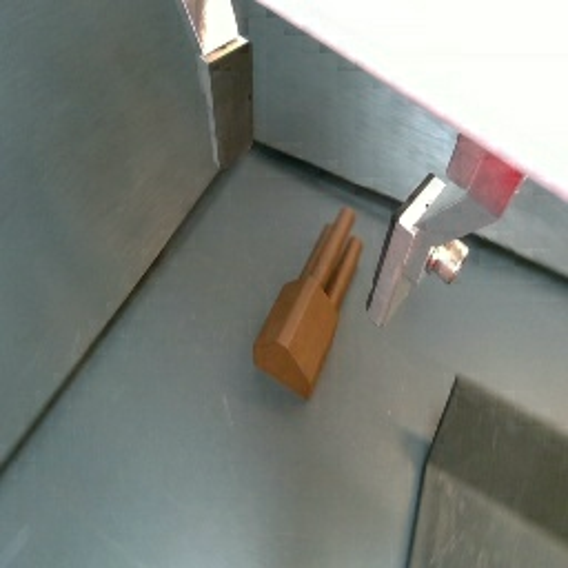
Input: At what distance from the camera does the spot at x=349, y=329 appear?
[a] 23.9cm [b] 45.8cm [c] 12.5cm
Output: a
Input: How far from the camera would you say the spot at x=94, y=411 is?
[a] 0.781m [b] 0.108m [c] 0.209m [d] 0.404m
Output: c
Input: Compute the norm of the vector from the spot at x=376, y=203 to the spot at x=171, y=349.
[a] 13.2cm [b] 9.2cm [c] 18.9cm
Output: c
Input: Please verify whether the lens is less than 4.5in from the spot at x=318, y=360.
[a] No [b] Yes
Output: a
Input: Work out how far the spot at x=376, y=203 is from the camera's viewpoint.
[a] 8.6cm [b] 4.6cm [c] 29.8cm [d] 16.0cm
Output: c
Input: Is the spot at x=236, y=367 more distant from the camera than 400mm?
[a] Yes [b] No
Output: b
